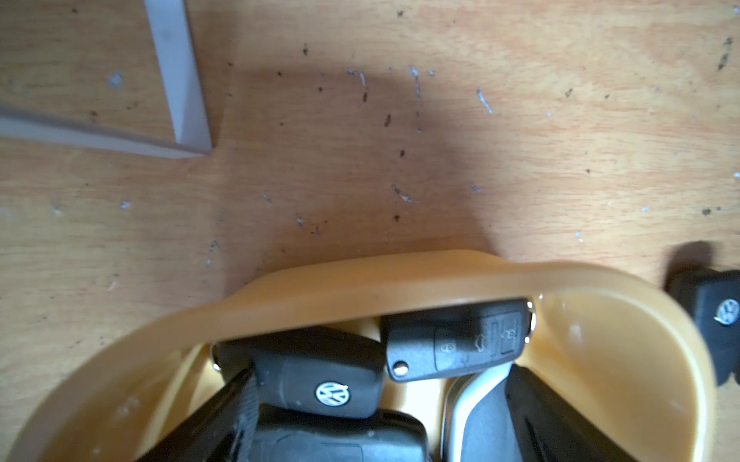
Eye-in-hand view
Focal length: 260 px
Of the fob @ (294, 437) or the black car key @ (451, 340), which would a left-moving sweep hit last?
the fob
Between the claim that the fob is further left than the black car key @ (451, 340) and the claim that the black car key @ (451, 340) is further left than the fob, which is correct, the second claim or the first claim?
the first claim
